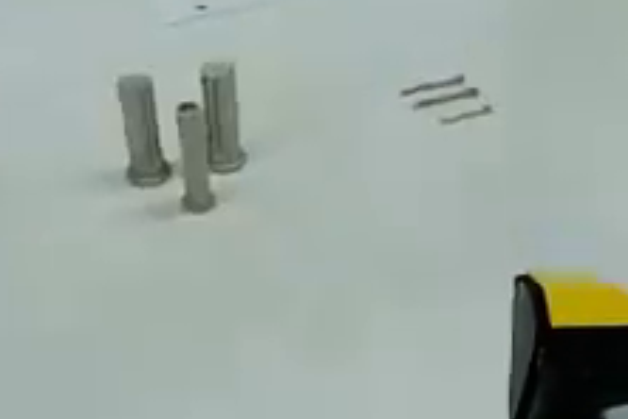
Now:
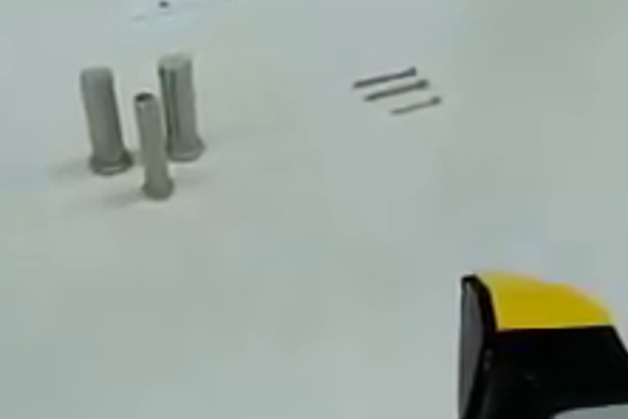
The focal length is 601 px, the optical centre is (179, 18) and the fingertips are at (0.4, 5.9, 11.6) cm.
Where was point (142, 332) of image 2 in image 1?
[181, 349]
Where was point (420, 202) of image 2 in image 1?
[468, 210]
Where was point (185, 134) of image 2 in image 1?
[226, 144]
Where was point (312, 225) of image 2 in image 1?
[358, 236]
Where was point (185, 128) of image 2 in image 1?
[226, 138]
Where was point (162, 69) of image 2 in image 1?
[205, 77]
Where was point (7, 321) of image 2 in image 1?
[36, 333]
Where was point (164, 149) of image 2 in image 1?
[206, 159]
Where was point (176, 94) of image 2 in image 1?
[218, 103]
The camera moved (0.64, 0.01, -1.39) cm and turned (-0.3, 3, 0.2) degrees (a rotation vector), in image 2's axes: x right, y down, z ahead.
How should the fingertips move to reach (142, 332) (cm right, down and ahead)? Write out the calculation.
In image 1: (181, 349)
Lens distortion: too large to triangulate
Estimated depth ≈ 24.6 cm
Right of the camera ≈ -1.7 cm
Down from the camera ≈ 14.3 cm
Offset = (right, down, depth) - fingertips = (-1.7, 14.3, 24.6) - (0.4, 5.9, 11.6) = (-2.1, 8.4, 13.0) cm
Between the fingers? no
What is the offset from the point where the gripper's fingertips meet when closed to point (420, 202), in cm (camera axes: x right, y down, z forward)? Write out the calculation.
In image 1: (468, 210)
Lens distortion: too large to triangulate
Estimated depth ≈ 30.6 cm
Right of the camera ≈ 13.4 cm
Down from the camera ≈ 10.3 cm
Offset = (right, down, depth) - fingertips = (13.4, 10.3, 30.6) - (0.4, 5.9, 11.6) = (13.0, 4.4, 19.0) cm
Between the fingers? no
